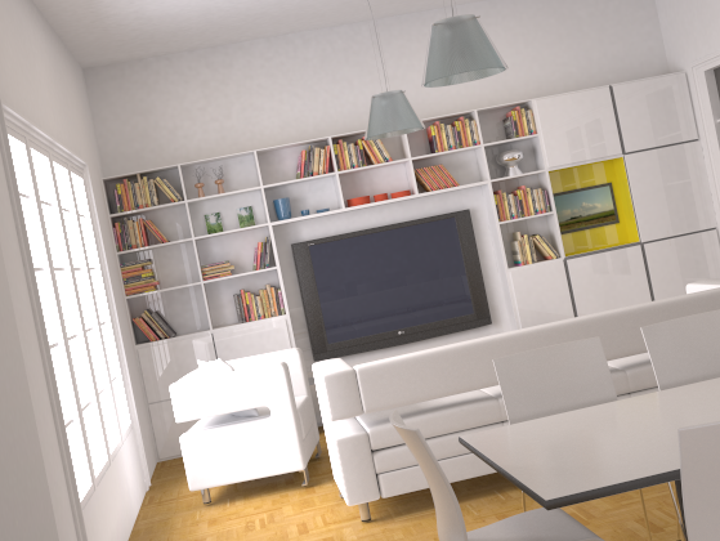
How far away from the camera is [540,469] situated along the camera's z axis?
3.54m

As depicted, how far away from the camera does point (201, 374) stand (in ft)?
25.9

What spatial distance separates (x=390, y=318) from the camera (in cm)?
1032

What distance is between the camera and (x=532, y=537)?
3.71 m

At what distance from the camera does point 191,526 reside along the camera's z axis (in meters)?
7.13

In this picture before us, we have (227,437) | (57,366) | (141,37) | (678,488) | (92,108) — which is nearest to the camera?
(678,488)

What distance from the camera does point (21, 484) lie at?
353 cm

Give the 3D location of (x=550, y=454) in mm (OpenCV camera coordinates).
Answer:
(621, 597, 3724)

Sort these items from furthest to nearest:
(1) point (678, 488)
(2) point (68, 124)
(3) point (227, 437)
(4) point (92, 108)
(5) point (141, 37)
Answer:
(4) point (92, 108) → (5) point (141, 37) → (2) point (68, 124) → (3) point (227, 437) → (1) point (678, 488)

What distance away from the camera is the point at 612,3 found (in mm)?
10718

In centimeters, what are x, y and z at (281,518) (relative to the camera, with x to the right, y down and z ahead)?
(-46, 147, 684)

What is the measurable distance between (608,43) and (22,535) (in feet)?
28.0

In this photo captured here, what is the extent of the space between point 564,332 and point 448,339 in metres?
4.13

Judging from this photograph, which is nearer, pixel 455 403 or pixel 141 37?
pixel 455 403

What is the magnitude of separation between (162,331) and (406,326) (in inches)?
85.0

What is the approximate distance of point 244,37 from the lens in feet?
33.3

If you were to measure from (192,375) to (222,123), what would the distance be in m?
3.17

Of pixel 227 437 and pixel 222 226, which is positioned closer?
pixel 227 437

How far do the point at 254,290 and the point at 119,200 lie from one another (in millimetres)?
1425

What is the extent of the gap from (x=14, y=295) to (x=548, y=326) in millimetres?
2897

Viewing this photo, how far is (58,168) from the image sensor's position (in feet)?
24.6

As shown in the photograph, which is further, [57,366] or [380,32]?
[380,32]

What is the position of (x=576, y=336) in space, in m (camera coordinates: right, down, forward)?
(1.21, 0.37, 6.36)
